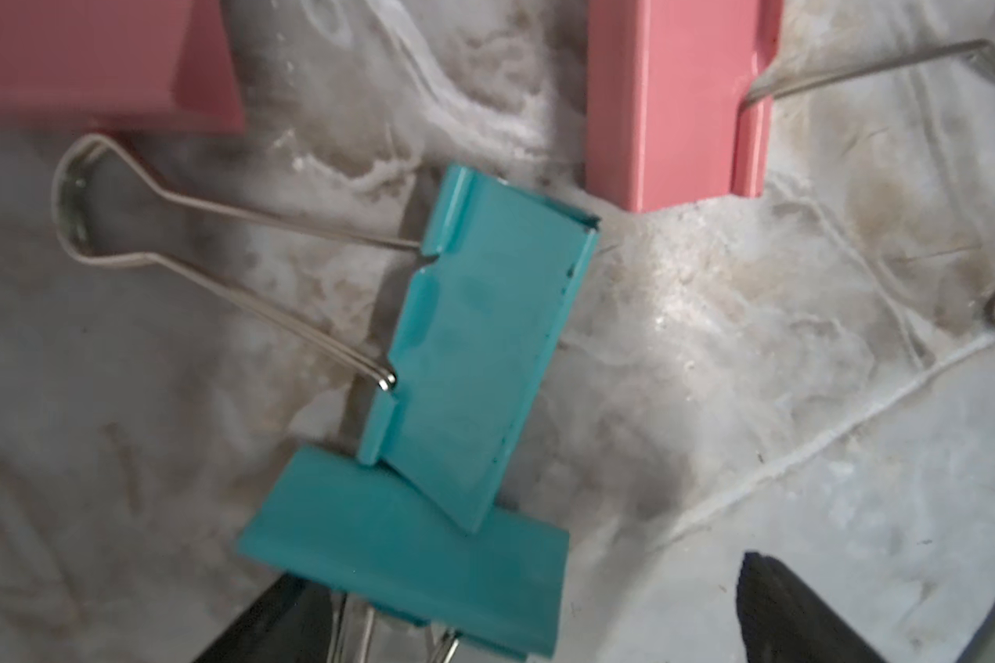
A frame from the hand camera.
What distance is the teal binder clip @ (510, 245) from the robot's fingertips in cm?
5.9 centimeters

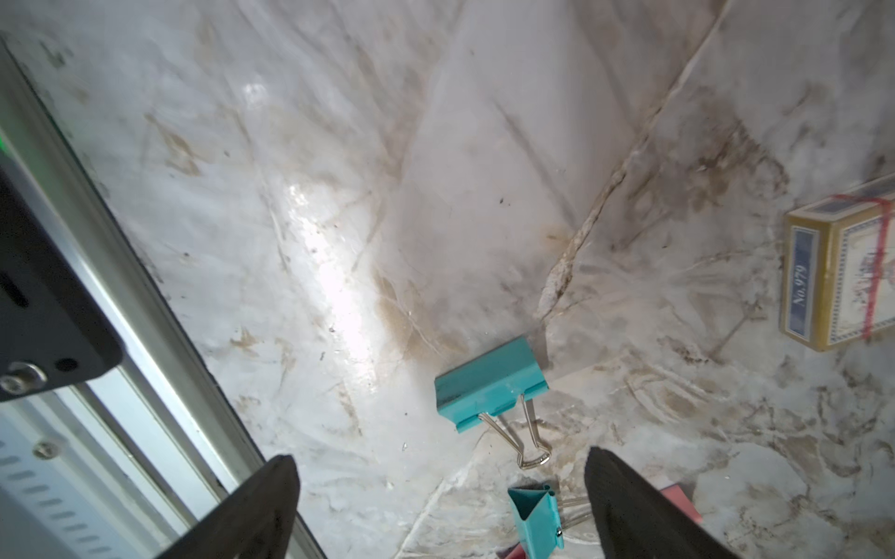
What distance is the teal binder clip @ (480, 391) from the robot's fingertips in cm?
5.5 centimeters

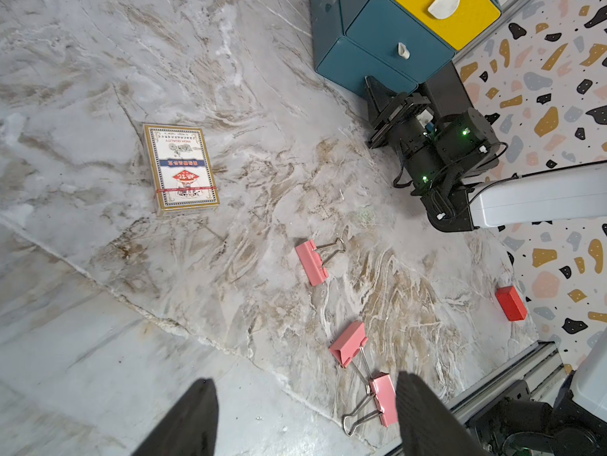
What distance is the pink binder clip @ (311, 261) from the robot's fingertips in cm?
26.9 centimeters

